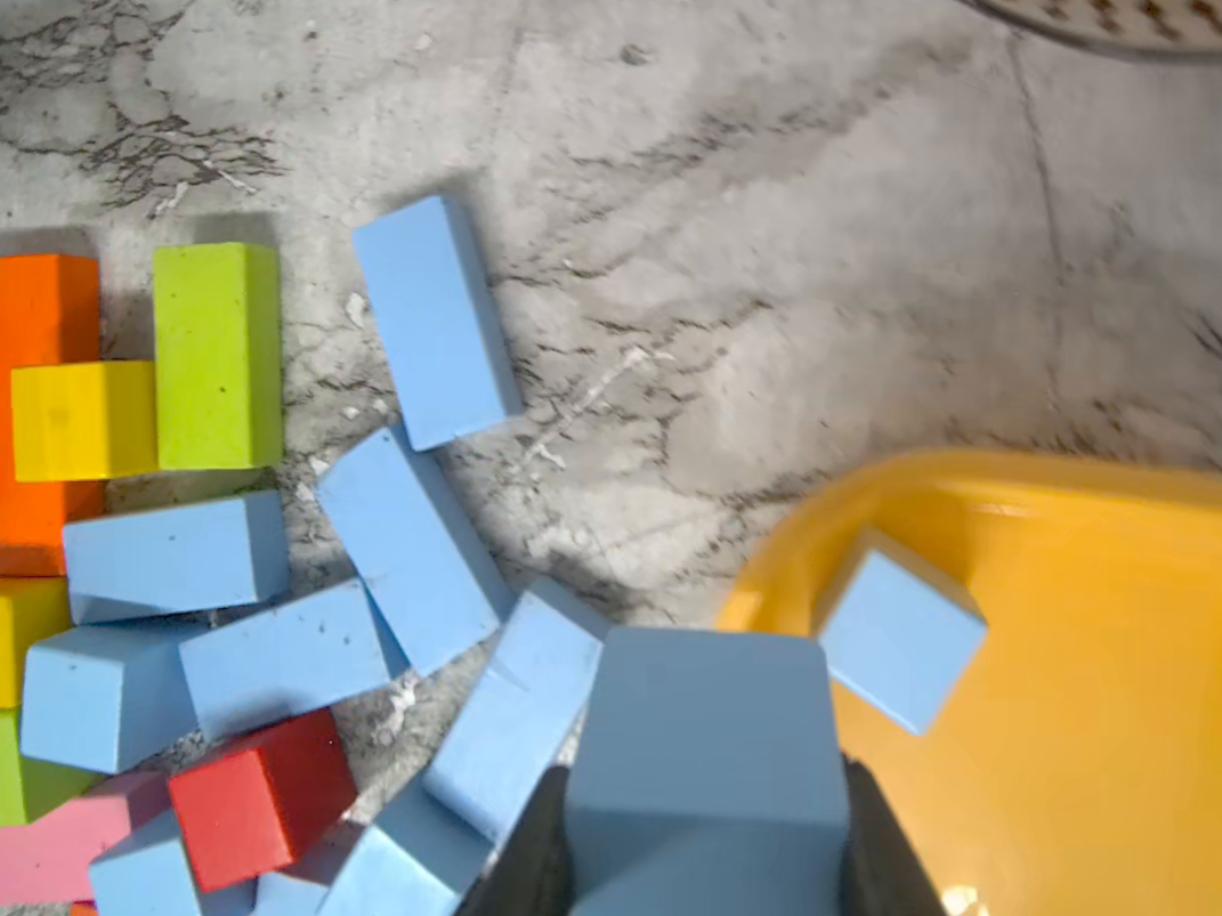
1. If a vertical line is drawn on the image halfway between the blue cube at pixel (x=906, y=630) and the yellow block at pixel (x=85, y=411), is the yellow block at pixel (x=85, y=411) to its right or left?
left
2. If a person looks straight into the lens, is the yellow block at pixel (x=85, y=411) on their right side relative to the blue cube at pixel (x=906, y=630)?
yes
